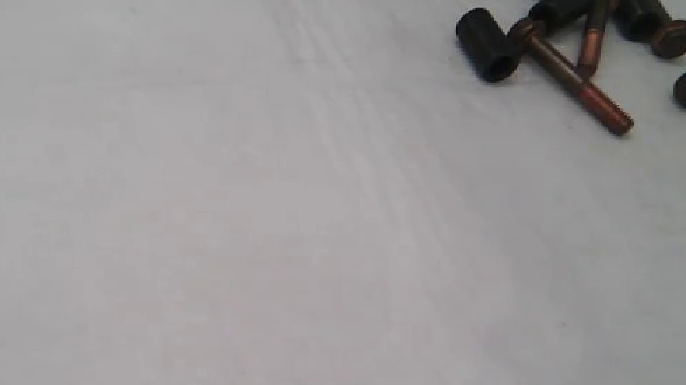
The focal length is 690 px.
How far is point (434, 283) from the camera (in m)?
0.26
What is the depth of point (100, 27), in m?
0.33
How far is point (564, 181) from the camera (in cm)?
30.1
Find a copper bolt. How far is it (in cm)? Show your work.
Pixel: (527, 35)
Endpoints: (517, 22), (626, 131)
Size in the image = √((626 − 517)² + (131 − 22)²) = 154 px
True size ≈ 7.3 cm
Depth = focal length × true size ÷ size in the image = 690 × 7.3 ÷ 154 = 32.7 cm
